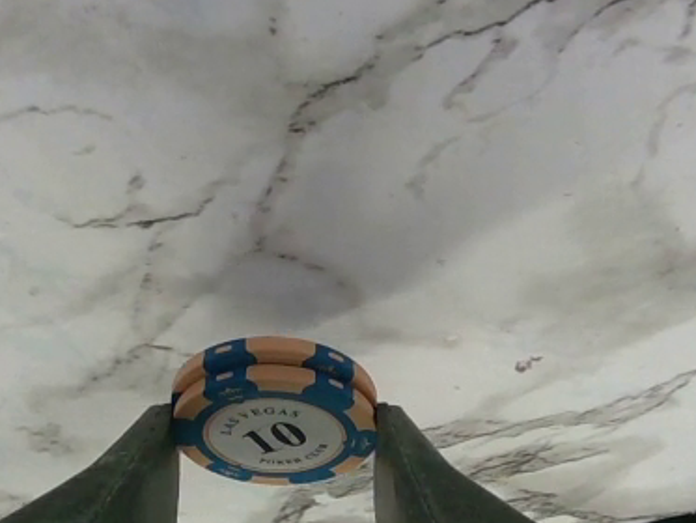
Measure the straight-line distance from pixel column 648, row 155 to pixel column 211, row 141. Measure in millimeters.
82 millimetres

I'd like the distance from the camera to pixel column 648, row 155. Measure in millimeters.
143 millimetres

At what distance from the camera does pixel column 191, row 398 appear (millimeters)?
130 millimetres

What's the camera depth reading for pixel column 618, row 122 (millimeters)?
137 millimetres

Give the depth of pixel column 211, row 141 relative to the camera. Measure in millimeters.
134 millimetres

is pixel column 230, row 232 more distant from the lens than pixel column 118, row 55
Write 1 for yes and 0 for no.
1

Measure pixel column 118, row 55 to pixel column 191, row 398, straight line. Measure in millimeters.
60 millimetres

